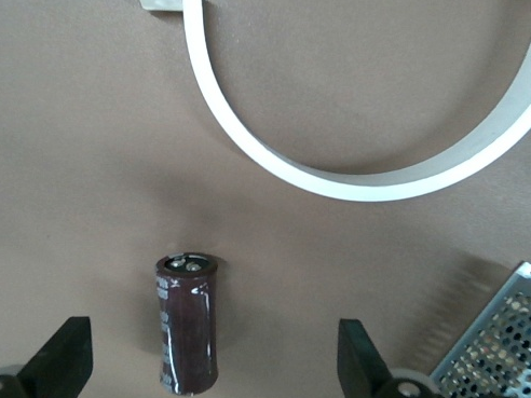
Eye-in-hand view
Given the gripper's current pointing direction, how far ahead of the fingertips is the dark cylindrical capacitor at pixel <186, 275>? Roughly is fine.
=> 3 cm.
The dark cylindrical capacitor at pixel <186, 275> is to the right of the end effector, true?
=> No.
